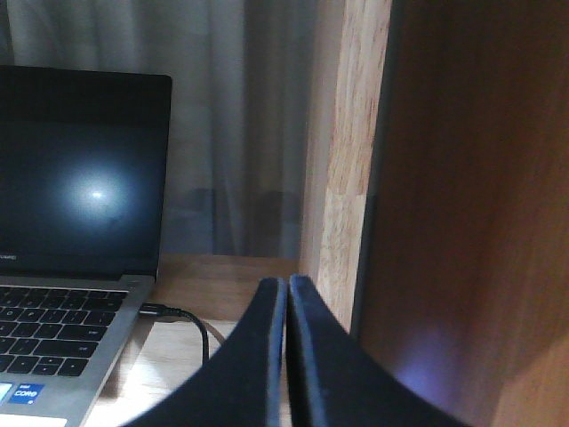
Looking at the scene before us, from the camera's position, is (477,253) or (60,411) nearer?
(60,411)

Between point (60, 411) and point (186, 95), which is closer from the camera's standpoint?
point (60, 411)

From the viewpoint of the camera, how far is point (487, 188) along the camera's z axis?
1.206ft

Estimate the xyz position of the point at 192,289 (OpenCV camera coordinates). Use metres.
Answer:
(-0.095, 0.093, 0.460)

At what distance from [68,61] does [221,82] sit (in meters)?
0.187

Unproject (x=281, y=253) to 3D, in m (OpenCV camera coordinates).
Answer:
(-0.004, 0.082, 0.681)

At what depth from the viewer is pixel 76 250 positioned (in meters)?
0.467

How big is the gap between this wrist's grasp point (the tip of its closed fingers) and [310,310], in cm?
2.6

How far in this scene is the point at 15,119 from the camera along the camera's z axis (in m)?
0.465

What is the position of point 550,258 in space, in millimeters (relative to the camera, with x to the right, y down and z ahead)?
(172, 38, 286)

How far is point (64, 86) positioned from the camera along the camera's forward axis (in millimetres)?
478

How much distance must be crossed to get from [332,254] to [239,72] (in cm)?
40.2

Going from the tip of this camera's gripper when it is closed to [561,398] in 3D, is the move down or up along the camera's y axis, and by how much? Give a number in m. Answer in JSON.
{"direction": "down", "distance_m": 0.096}

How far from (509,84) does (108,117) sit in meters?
0.391

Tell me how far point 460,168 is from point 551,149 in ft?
0.422

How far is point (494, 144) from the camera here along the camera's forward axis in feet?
1.193

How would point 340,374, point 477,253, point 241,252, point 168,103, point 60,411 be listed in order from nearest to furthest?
point 340,374 < point 60,411 < point 477,253 < point 168,103 < point 241,252

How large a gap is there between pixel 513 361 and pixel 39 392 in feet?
1.076

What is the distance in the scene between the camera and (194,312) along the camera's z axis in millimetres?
422

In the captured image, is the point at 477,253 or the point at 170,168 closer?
the point at 477,253

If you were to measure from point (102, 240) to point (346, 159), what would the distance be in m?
0.349

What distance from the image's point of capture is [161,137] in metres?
0.489

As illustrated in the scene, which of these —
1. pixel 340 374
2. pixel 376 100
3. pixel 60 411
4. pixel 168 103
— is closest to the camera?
pixel 340 374

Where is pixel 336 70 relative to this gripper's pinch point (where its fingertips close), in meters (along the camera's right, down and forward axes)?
(0.025, -0.091, 0.087)

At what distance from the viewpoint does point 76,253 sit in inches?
18.37

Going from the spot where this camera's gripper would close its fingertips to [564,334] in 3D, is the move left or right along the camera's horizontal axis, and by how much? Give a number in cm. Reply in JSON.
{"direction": "right", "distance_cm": 17.0}

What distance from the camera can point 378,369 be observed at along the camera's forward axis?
75mm
